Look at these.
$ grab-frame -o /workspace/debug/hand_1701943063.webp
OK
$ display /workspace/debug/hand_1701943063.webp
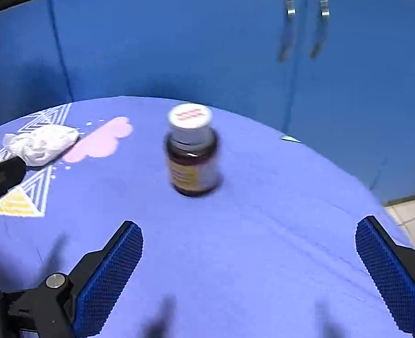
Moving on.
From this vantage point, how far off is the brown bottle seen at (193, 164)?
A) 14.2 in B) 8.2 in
B
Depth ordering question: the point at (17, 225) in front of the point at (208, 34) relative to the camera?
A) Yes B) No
A
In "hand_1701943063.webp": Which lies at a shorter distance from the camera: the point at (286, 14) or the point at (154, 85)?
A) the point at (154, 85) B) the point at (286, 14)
B
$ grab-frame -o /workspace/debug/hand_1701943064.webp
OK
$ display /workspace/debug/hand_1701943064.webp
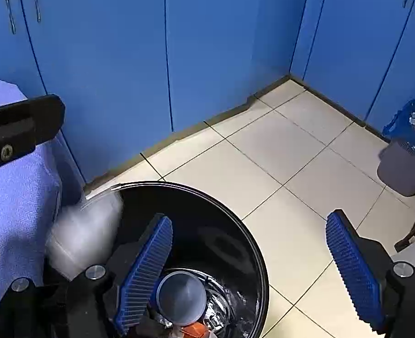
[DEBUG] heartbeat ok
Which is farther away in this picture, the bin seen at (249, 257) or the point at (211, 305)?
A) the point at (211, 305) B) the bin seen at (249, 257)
A
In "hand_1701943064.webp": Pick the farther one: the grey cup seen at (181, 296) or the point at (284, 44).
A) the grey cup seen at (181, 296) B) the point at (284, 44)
B
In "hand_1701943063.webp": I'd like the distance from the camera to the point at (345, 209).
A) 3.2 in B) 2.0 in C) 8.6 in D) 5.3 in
C
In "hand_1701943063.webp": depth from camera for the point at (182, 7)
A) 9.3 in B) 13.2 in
B
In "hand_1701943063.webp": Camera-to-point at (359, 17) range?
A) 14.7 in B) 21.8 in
A
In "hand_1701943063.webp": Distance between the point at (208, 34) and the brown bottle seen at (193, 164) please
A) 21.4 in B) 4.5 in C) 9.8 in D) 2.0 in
C
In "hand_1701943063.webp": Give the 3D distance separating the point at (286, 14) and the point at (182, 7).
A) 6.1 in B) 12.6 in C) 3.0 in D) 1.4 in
A
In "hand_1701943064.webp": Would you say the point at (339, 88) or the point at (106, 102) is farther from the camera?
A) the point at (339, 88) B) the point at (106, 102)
A
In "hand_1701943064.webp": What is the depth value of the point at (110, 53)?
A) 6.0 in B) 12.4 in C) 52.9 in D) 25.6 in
D
